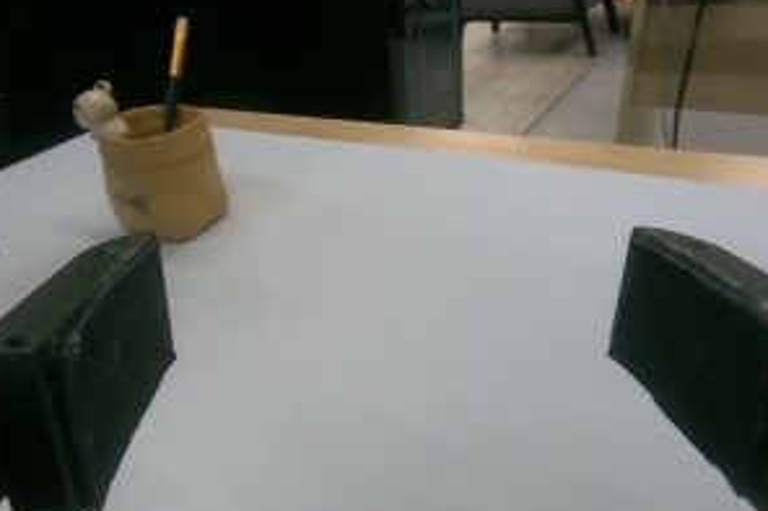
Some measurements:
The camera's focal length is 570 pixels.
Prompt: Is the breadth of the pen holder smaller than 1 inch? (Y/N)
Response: N

